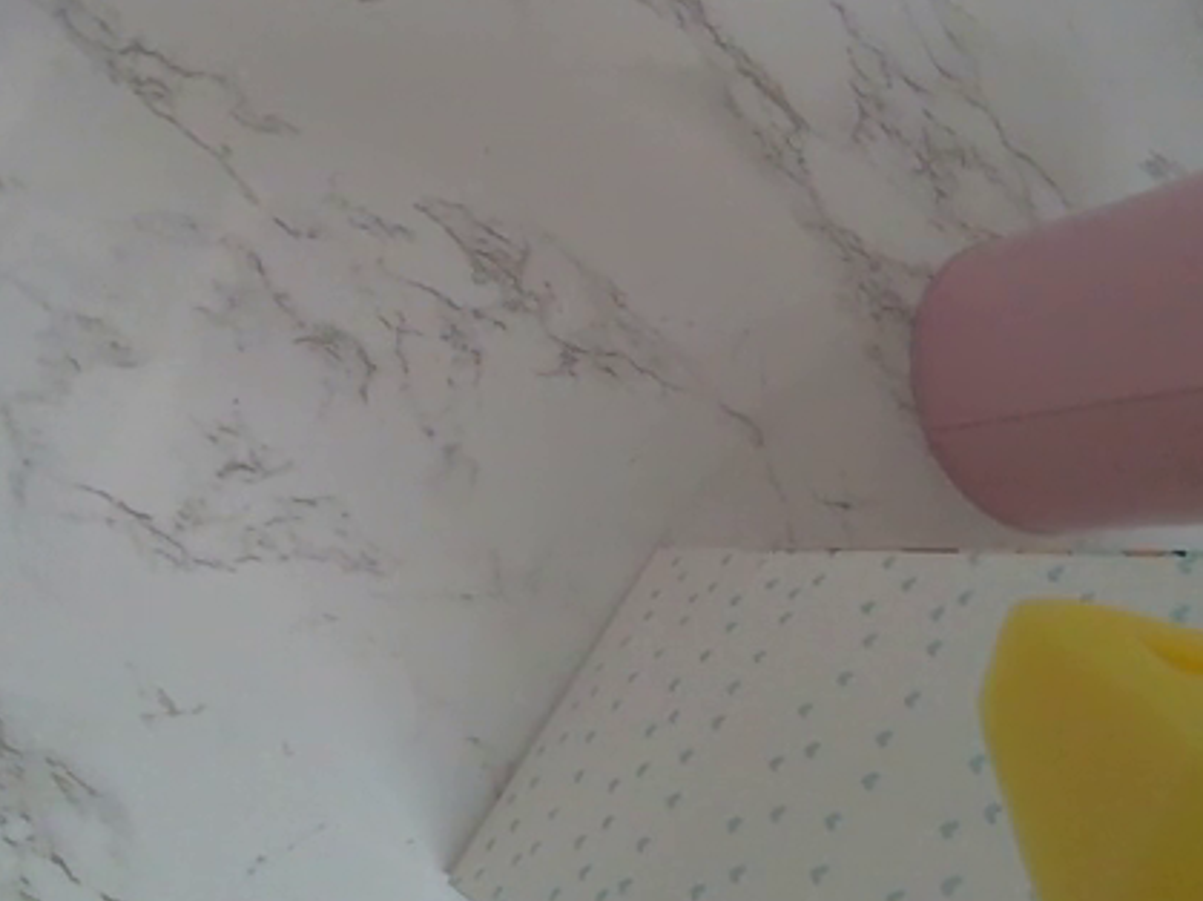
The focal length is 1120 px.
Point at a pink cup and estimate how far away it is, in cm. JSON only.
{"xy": [1149, 357], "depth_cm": 30.2}
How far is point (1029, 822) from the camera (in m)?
0.089
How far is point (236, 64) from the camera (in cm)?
32.2
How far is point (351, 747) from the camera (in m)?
0.292
